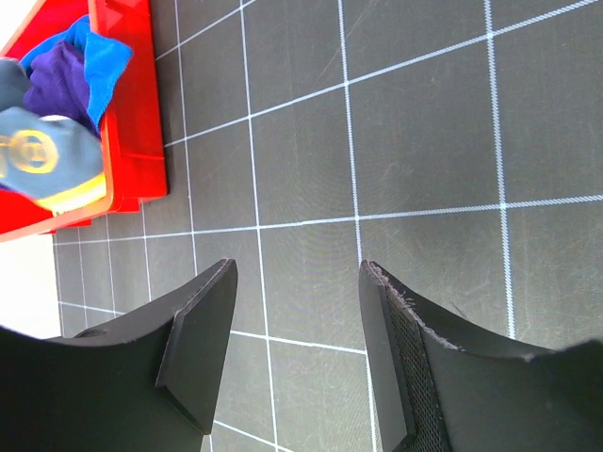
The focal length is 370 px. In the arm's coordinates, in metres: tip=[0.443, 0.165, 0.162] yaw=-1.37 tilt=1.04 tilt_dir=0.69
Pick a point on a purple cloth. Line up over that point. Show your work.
Purple cloth: pixel (59, 91)
Going straight down, the gripper lands at: (424, 250)
Gap right in the image ≈ -0.362 m
Gap up in the image ≈ 0.158 m
Image right, in the arm's axes = (cos(yaw), sin(yaw)) = (cos(-1.37), sin(-1.37)) = (0.199, -0.980)
Image up, in the arm's axes = (-sin(yaw), cos(yaw)) = (0.980, 0.199)
Move = gap right * image right + gap up * image up = -0.362 * (0.199, -0.980) + 0.158 * (0.980, 0.199) = (0.083, 0.386) m
Goal = tip + move = (0.443, 0.165) + (0.083, 0.386) = (0.526, 0.551) m
Length of the move = sqrt(0.083^2 + 0.386^2) = 0.395 m
Lined up before the move (within 0.02 m)? 0.395 >= 0.02, so no
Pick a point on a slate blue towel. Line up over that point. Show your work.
Slate blue towel: pixel (107, 56)
Going straight down, the gripper lands at: (424, 250)
Gap right in the image ≈ -0.283 m
Gap up in the image ≈ 0.181 m
Image right, in the arm's axes = (cos(yaw), sin(yaw)) = (cos(-1.37), sin(-1.37)) = (0.199, -0.980)
Image up, in the arm's axes = (-sin(yaw), cos(yaw)) = (0.980, 0.199)
Move = gap right * image right + gap up * image up = -0.283 * (0.199, -0.980) + 0.181 * (0.980, 0.199) = (0.121, 0.313) m
Goal = tip + move = (0.443, 0.165) + (0.121, 0.313) = (0.564, 0.478) m
Length of the move = sqrt(0.121^2 + 0.313^2) = 0.336 m
Lined up before the move (within 0.02 m)? 0.336 >= 0.02, so no
